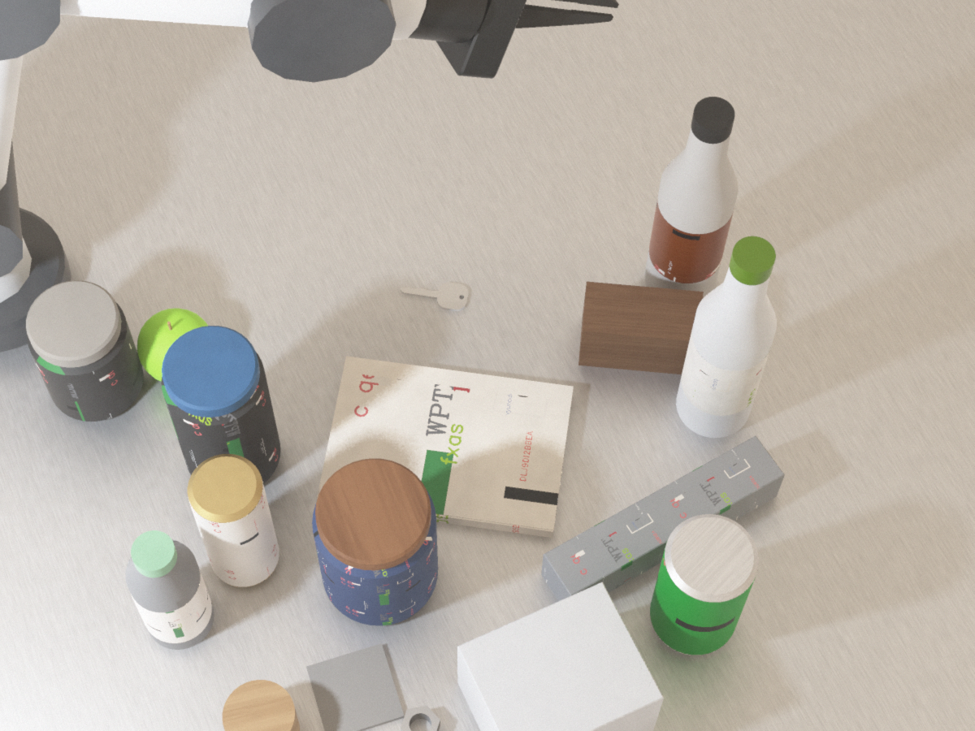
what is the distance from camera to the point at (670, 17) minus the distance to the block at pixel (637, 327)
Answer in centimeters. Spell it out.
Twenty-two centimetres.
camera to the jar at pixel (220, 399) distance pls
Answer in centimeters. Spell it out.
One hundred twenty-six centimetres.
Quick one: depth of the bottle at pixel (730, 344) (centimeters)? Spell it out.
One hundred twenty-nine centimetres.
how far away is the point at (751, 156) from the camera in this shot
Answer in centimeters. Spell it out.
One hundred fifty-five centimetres.
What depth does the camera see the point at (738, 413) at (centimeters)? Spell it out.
One hundred thirty-nine centimetres.
